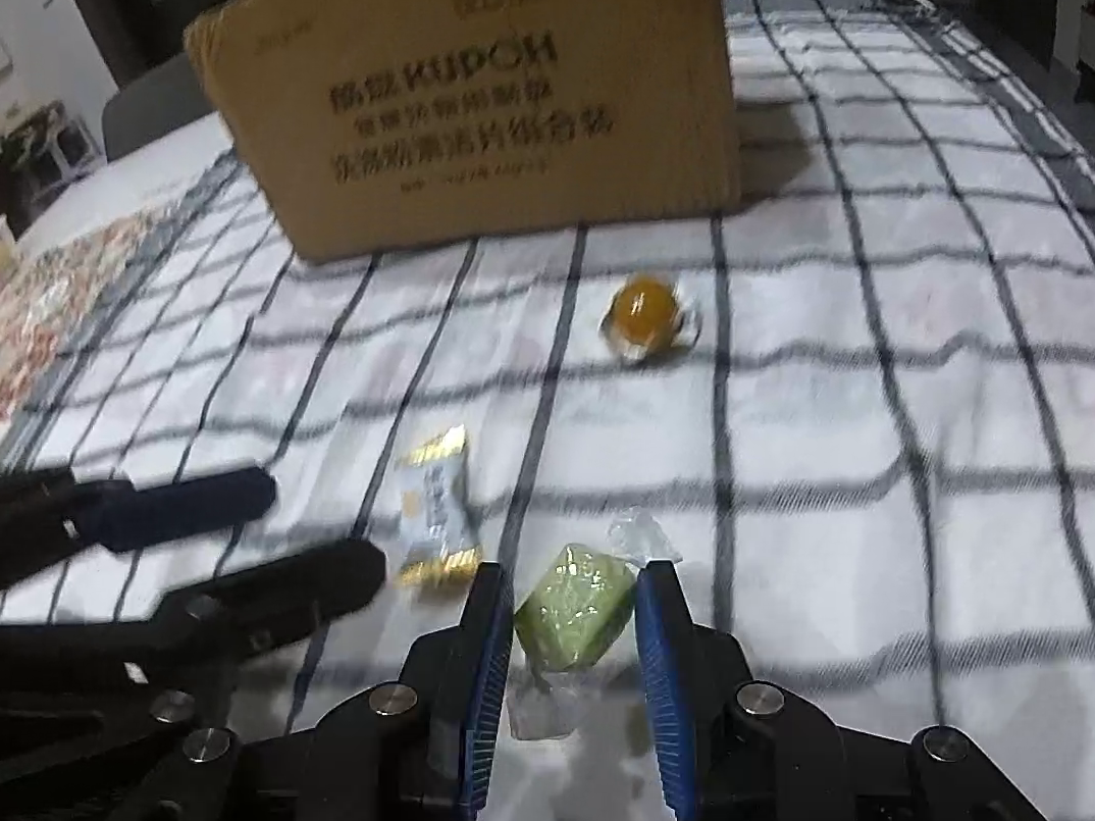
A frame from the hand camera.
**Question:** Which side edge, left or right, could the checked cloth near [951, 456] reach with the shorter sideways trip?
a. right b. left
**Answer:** a. right

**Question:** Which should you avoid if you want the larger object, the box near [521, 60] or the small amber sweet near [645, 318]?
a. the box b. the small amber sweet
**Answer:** b. the small amber sweet

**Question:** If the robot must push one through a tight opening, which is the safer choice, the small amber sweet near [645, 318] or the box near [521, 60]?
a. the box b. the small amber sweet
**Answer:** b. the small amber sweet

